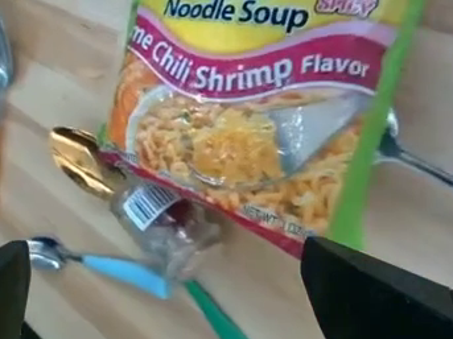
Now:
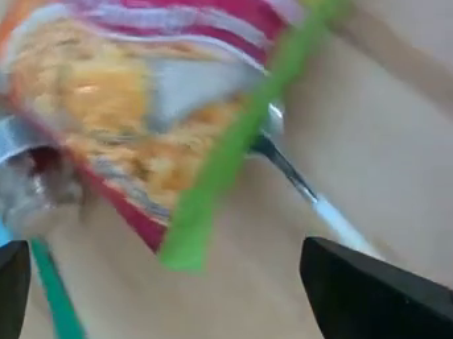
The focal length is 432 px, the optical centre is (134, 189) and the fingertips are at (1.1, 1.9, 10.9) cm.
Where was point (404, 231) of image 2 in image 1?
out of view
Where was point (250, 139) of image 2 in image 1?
[375, 150]
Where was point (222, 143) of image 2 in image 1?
[354, 163]
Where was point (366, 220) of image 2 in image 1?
out of view
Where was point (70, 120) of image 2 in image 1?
[206, 179]
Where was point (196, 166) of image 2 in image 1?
[337, 191]
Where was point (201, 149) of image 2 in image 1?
[338, 175]
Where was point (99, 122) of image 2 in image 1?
[234, 175]
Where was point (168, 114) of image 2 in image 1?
[298, 154]
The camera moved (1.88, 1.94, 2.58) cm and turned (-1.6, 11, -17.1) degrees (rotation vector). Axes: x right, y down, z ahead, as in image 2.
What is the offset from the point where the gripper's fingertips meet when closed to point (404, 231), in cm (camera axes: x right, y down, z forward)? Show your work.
In image 1: out of view, so can't triangulate
Depth by eye ≈ 13.9 cm
Right of the camera = (x - centre x) * depth / focal length = (404 - 134) * 13.9 / 432 = 8.7 cm
Down from the camera = (y - centre y) * depth / focal length = (231 - 189) * 13.9 / 432 = 1.4 cm
From the fingertips = (right, down, depth) - fingertips = (8.7, 1.4, 13.9) - (1.1, 1.9, 10.9) = (7.6, -0.5, 3.0) cm
Is that point where the fingertips would close? no
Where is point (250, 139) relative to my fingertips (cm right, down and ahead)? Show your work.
In image 1: (375, 150)
Lens distortion: small
Without the rotation = (375, 150) rotated by (1.6, -11, 17.1) degrees = (279, 197)
Disparity in y = 197 - 139 = 58 px
Pixels from centre = 197 - 189 = 8 px
Depth = (focal length * move down - pixels from centre * move ahead) / disparity = (432 * 1.94 - 8 * 2.58) / 58 = (838.08 - 20.64) / 58 = 817.44 / 58 = 14.1 cm
Right of the camera = (x - centre x) * depth / focal length = (250 - 134) * 14.1 / 432 = 3.8 cm
Down from the camera = (y - centre y) * depth / focal length = (139 - 189) * 14.1 / 432 = -1.6 cm
From the fingertips = (right, down, depth) - fingertips = (3.8, -1.6, 14.1) - (1.1, 1.9, 10.9) = (2.7, -3.5, 3.2) cm
Is that point where the fingertips would close? no
